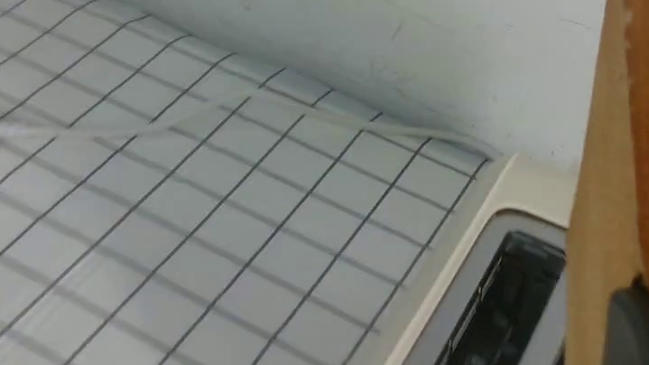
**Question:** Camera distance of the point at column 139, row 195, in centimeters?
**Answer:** 60.0 centimeters

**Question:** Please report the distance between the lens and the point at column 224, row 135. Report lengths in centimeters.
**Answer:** 63.5 centimeters

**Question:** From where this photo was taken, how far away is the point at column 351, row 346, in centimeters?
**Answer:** 50.3 centimeters

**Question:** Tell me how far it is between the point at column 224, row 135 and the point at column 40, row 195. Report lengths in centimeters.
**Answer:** 13.8 centimeters

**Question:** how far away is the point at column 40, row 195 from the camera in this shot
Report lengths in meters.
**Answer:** 0.603 meters

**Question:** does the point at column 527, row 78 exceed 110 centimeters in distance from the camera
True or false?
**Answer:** False

